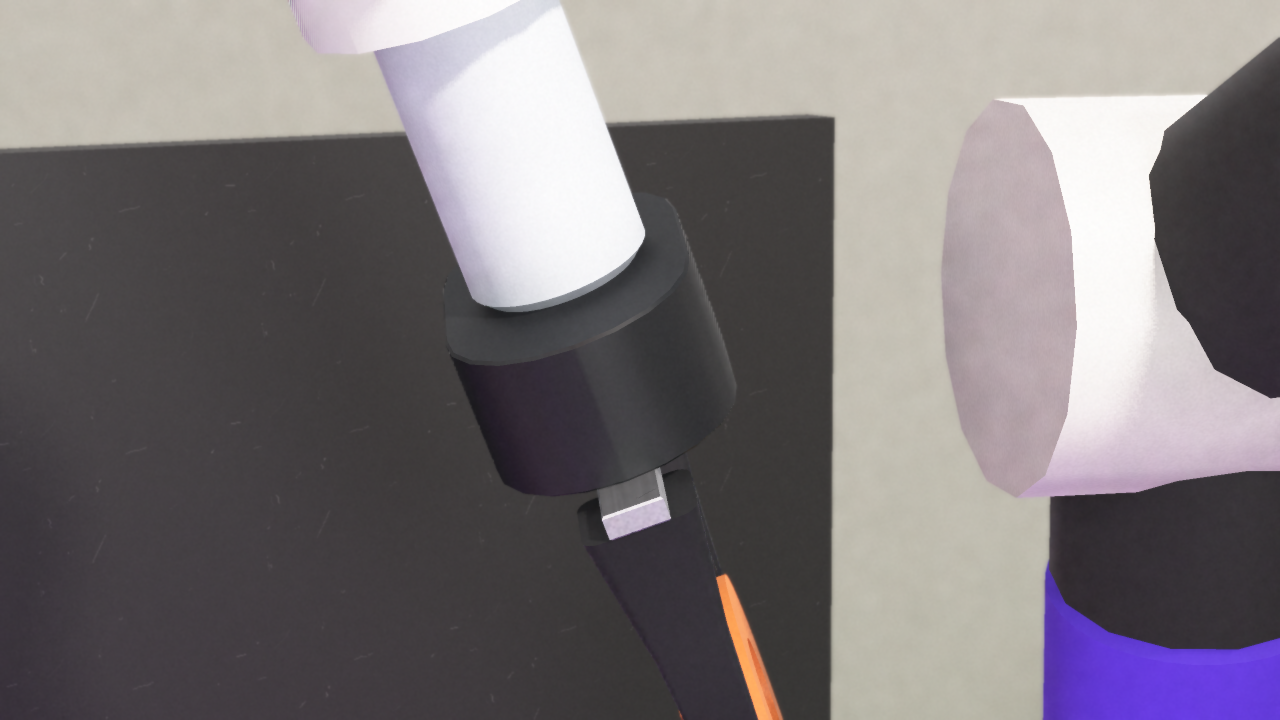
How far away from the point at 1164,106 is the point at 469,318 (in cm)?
16.1

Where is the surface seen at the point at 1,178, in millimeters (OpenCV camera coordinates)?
(-217, -62, 1022)

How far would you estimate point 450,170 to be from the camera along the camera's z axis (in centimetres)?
65.0

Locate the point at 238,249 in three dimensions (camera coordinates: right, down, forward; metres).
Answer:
(-0.142, -0.039, 1.067)

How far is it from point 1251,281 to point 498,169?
0.547 ft

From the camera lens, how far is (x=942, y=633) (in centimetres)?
368.3

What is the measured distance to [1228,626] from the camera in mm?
640

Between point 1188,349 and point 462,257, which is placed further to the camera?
point 462,257

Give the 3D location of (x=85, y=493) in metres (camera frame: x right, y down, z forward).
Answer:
(-0.193, 0.047, 1.051)

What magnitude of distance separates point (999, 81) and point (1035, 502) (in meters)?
0.521

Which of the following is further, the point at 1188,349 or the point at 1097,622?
the point at 1097,622

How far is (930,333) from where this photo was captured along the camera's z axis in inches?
142.53

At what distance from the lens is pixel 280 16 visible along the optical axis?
3286 millimetres

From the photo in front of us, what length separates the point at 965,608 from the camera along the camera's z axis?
3.690 meters

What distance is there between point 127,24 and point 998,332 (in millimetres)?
2693

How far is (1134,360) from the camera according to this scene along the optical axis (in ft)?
1.945

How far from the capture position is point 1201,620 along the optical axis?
64.0 centimetres

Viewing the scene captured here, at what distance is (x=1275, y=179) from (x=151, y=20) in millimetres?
2781

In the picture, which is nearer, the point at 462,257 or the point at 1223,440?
the point at 1223,440

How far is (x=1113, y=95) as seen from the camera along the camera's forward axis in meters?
3.663

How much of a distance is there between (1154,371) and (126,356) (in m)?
0.537
